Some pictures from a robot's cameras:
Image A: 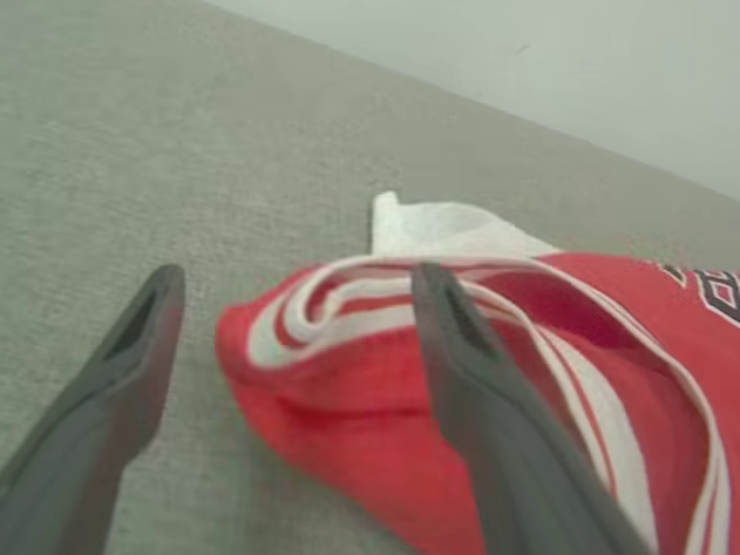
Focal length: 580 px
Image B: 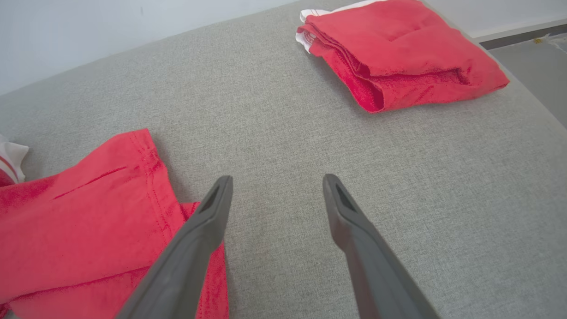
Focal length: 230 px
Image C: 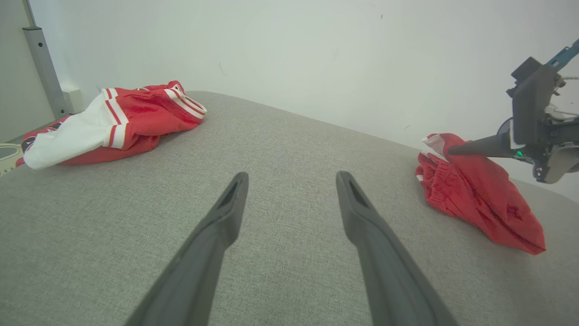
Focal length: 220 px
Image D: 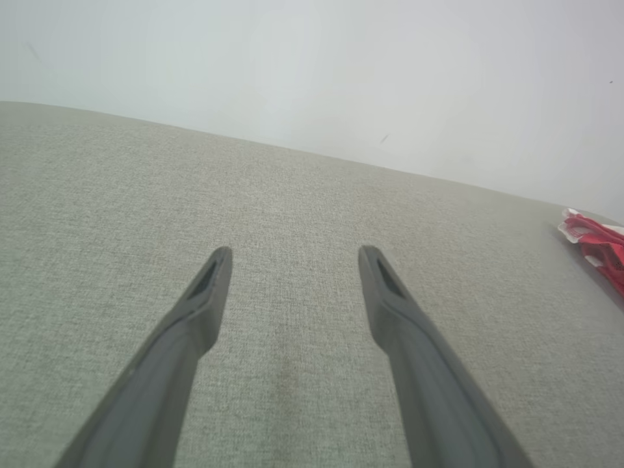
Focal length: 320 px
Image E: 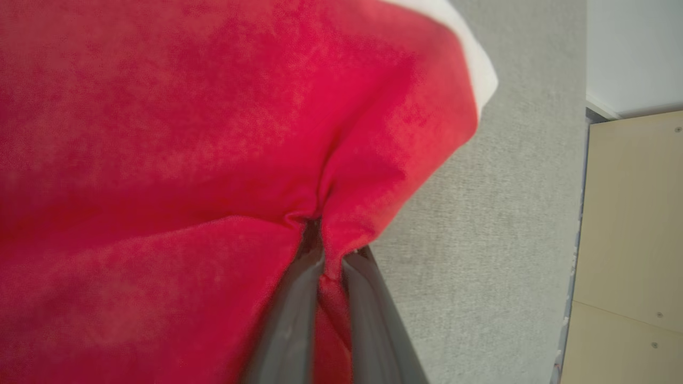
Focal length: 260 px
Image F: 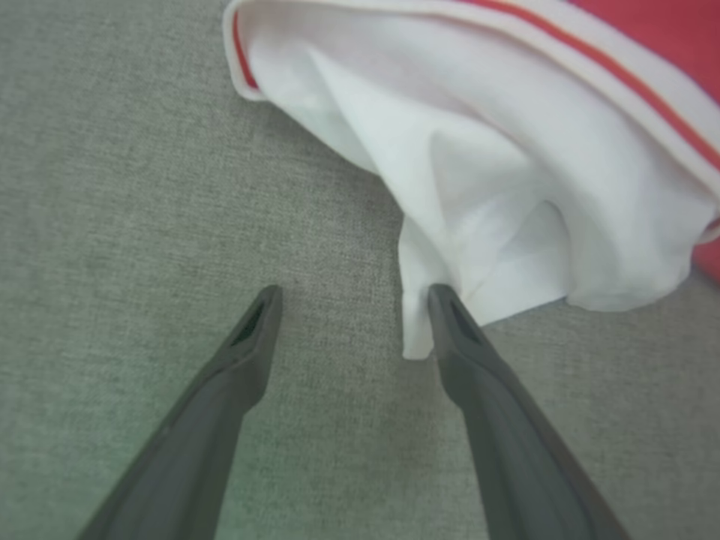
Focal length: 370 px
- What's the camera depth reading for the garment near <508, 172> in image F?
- 94 millimeters.
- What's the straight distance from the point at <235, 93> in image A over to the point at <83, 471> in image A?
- 220 millimeters.
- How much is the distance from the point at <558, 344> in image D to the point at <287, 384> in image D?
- 209 millimeters.
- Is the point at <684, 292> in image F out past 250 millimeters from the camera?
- Nope.
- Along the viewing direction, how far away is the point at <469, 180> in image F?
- 96 millimeters.
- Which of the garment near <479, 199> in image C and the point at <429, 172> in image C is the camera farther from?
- The point at <429, 172> in image C.
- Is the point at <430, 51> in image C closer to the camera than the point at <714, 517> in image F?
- Nope.
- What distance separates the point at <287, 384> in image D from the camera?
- 156 millimeters.
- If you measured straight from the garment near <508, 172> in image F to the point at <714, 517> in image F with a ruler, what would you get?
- 145 millimeters.
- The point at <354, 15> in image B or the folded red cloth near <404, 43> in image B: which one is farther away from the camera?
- The point at <354, 15> in image B.
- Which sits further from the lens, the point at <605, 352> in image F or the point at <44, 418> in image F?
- The point at <605, 352> in image F.
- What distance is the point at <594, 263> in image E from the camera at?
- 620 millimeters.
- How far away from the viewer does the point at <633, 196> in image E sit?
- 588 millimeters.
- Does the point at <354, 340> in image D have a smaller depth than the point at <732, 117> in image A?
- Yep.
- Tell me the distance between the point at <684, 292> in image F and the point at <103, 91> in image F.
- 214 millimeters.
